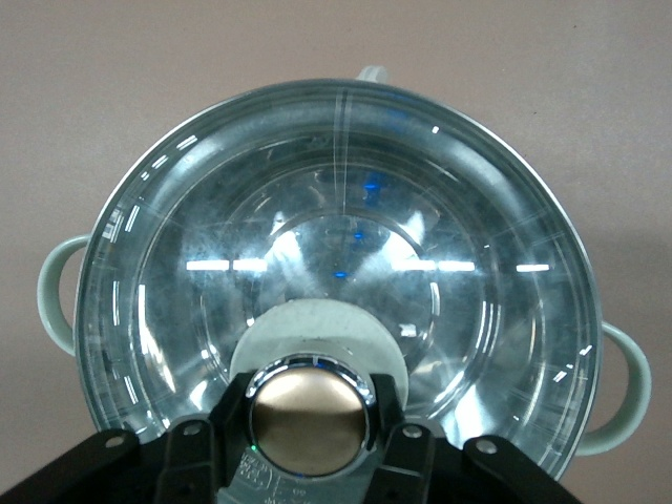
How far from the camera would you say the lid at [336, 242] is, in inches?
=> 8.6 inches or so.
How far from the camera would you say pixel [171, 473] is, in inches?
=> 3.5 inches or so.
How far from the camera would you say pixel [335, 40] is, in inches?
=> 11.7 inches or so.
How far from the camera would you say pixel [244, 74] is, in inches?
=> 12.0 inches or so.
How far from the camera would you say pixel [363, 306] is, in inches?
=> 8.8 inches or so.
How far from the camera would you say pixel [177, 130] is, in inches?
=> 6.8 inches or so.
